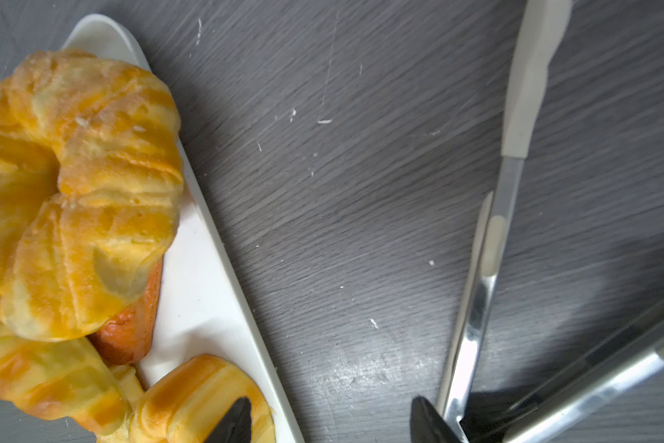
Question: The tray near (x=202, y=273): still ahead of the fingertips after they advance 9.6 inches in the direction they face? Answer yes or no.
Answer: no

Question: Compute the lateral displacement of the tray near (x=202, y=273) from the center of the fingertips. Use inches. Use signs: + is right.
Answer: -3.2

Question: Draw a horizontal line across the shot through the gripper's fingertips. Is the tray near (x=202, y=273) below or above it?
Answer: above

